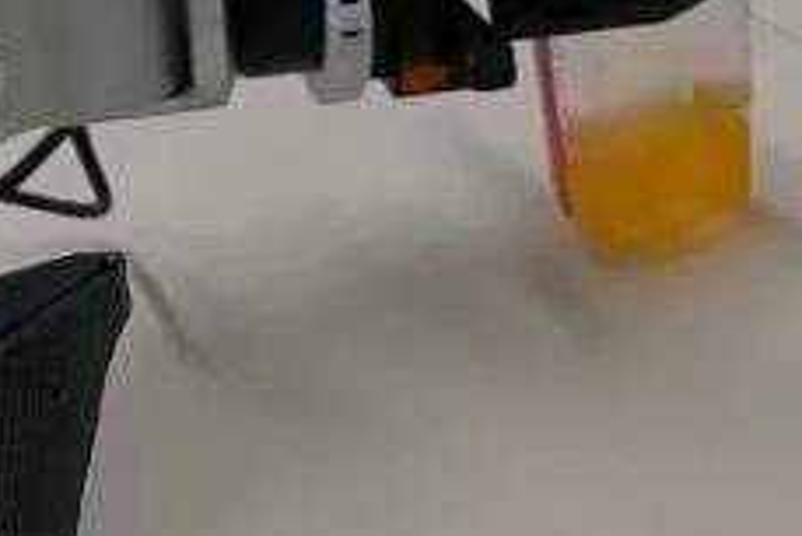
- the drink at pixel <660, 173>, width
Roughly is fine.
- 6cm
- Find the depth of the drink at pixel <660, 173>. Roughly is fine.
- 39cm
